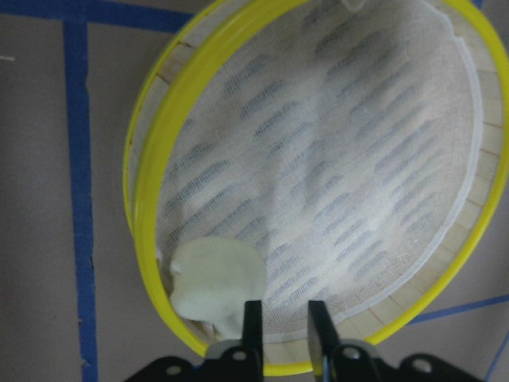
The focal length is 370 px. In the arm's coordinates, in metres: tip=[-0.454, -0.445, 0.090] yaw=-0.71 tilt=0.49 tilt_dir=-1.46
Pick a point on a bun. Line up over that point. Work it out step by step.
Bun: pixel (215, 284)
Where the gripper would land: (242, 256)
Offset right in the picture ~ -0.019 m
Offset up in the picture ~ -0.006 m
Picture right, in the arm's axes = (cos(yaw), sin(yaw)) = (cos(-0.71), sin(-0.71)) = (0.758, -0.652)
Picture up, in the arm's axes = (-sin(yaw), cos(yaw)) = (0.652, 0.758)
Move = offset right * picture right + offset up * picture up = -0.019 * (0.758, -0.652) + (-0.006) * (0.652, 0.758) = (-0.018, 0.008) m
New position = tip + move = (-0.454, -0.445) + (-0.018, 0.008) = (-0.472, -0.437) m
Length of the move = sqrt((-0.018)**2 + 0.008**2) = 0.01970 m
Lined up before moving (within 0.02 m)? 0.01970 < 0.02, so yes
